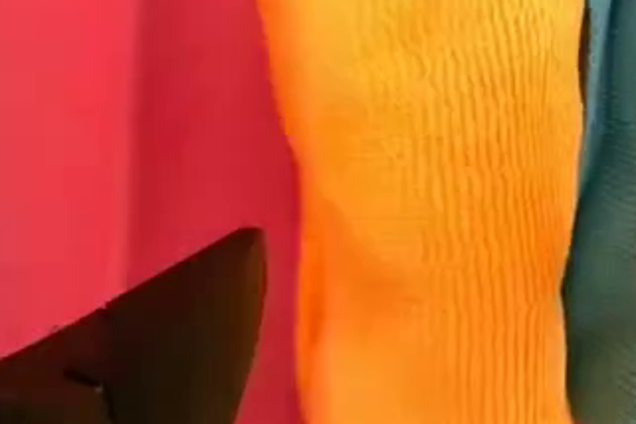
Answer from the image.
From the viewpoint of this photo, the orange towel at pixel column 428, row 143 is 0.096 m away.
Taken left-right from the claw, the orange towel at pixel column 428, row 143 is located 0.004 m to the left.
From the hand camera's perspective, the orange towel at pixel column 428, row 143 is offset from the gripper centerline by 0.023 m up.
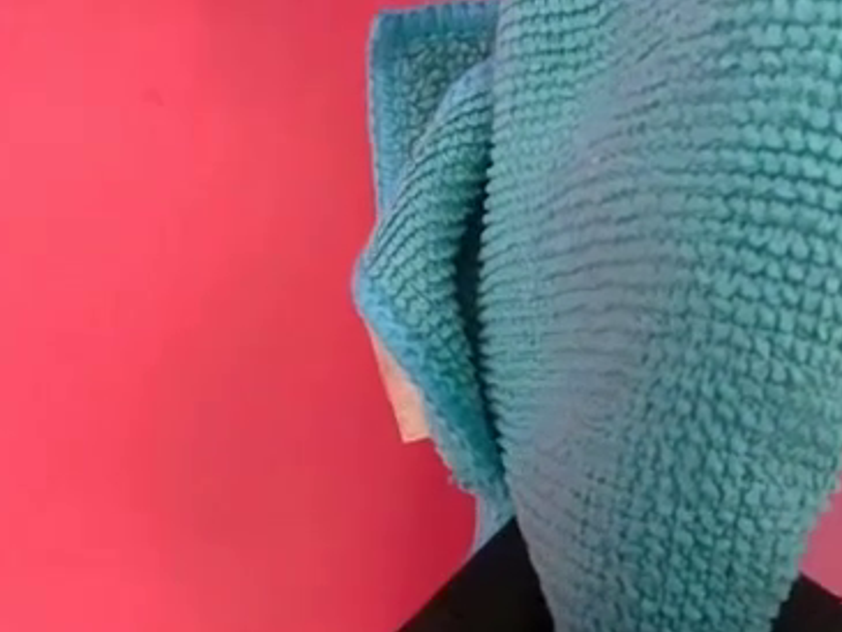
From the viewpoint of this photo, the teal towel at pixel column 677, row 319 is 0.067 m away.
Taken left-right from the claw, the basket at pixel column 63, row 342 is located 0.090 m to the left.
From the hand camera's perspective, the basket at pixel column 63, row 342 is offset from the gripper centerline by 0.024 m up.
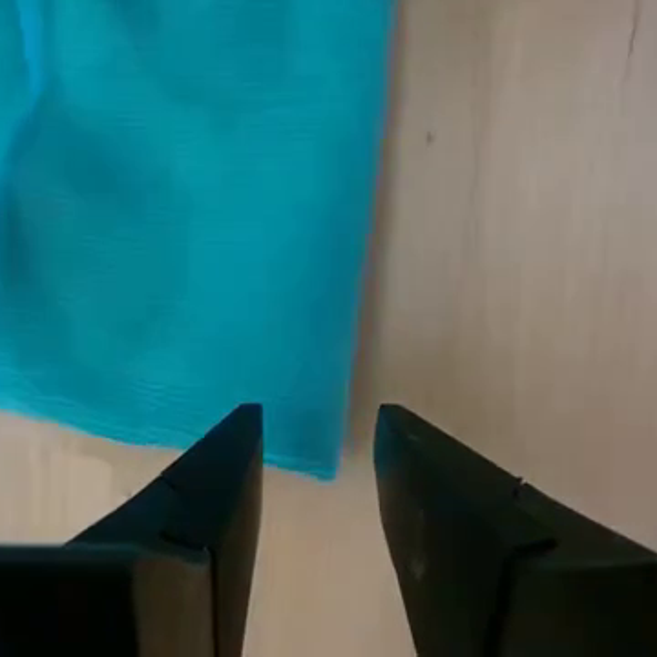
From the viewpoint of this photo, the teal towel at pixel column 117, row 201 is 0.162 m away.
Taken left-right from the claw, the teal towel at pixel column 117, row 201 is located 0.052 m to the left.
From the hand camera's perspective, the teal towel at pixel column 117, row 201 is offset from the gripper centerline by 0.034 m up.
